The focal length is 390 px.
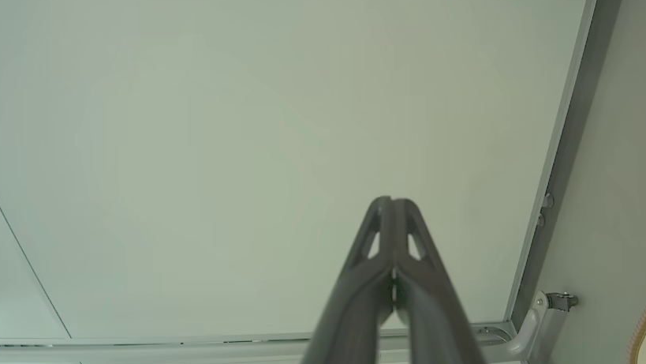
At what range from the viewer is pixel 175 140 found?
792 millimetres

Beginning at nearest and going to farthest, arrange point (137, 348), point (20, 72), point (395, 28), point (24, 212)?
point (395, 28) → point (20, 72) → point (24, 212) → point (137, 348)

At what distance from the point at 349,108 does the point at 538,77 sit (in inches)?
14.32

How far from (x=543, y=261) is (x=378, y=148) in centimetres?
54.6

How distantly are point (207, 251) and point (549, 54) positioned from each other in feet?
2.711

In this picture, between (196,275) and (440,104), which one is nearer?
(440,104)

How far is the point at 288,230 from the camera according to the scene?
35.01 inches

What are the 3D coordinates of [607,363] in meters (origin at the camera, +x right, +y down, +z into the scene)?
(0.550, 0.355, 0.673)

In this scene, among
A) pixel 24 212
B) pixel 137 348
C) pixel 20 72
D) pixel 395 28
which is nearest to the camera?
pixel 395 28

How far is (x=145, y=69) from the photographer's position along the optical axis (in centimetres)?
72.8

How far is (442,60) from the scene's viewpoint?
67.7 centimetres

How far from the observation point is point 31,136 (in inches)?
31.59

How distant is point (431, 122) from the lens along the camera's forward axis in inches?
29.06

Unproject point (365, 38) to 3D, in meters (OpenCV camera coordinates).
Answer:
(0.076, -0.253, 0.672)

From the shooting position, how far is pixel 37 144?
31.91 inches

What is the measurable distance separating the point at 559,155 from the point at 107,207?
39.69 inches

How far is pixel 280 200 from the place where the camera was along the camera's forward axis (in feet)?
2.789

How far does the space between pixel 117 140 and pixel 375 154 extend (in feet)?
1.632

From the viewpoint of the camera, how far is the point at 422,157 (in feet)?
2.548

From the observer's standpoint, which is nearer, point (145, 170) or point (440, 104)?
point (440, 104)

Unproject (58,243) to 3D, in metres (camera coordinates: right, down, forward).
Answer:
(-0.583, 0.137, 0.938)

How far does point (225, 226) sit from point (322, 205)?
21.8 centimetres

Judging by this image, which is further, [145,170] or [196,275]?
[196,275]
